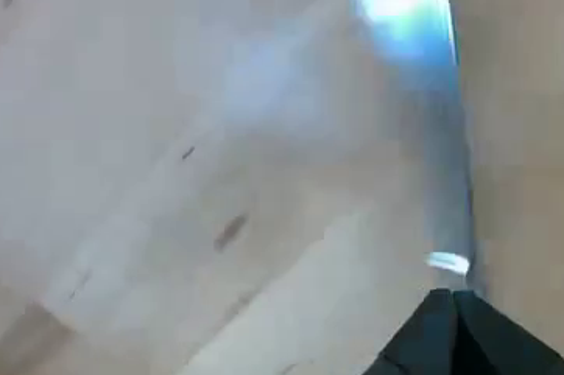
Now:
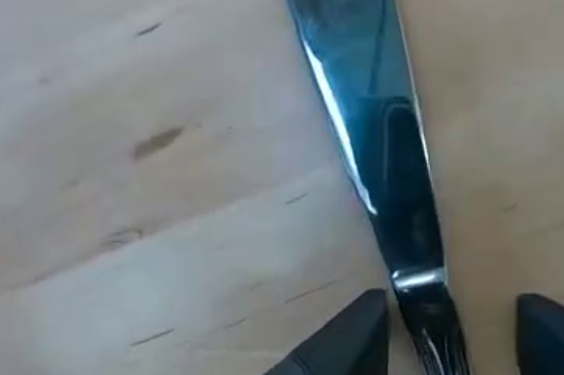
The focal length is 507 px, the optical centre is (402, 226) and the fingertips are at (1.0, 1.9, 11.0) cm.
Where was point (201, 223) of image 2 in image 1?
[286, 279]
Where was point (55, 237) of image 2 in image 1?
[189, 325]
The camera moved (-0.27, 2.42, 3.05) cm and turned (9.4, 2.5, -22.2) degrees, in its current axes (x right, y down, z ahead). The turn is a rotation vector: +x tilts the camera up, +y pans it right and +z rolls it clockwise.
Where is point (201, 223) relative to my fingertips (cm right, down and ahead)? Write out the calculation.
Match in image 1: (286, 279)
Lens distortion: small
With the camera's turn undone = (286, 279) rotated by (-9.4, -2.5, 22.2) degrees = (232, 310)
Parallax in y = 310 - 223 = 87 px
Pixels from centre = 310 - 226 = 84 px
Depth = (focal length * move down - pixels from centre * move ahead) / parallax = (507 * 2.42 - 84 * 3.05) / 87 = (1226.94 - 256.2) / 87 = 970.74 / 87 = 11.2 cm
Right of the camera = (x - centre x) * depth / focal length = (201 - 402) * 11.2 / 507 = -4.4 cm
Down from the camera = (y - centre y) * depth / focal length = (223 - 226) * 11.2 / 507 = -0.1 cm
Offset = (right, down, depth) - fingertips = (-4.4, -0.1, 11.2) - (1.0, 1.9, 11.0) = (-5.4, -2.0, 0.2) cm
Between the fingers? no
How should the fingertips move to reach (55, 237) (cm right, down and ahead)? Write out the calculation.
Match in image 1: (189, 325)
Lens distortion: small
With the camera's turn undone = (189, 325) rotated by (-9.4, -2.5, 22.2) degrees = (116, 317)
Parallax in y = 317 - 237 = 80 px
Pixels from centre = 317 - 226 = 91 px
Depth = (focal length * move down - pixels from centre * move ahead) / parallax = (507 * 2.42 - 91 * 3.05) / 80 = (1226.94 - 277.55) / 80 = 949.39 / 80 = 11.9 cm
Right of the camera ~ -8.3 cm
Down from the camera ~ 0.3 cm
Offset = (right, down, depth) - fingertips = (-8.3, 0.3, 11.9) - (1.0, 1.9, 11.0) = (-9.3, -1.6, 0.9) cm
Between the fingers? no
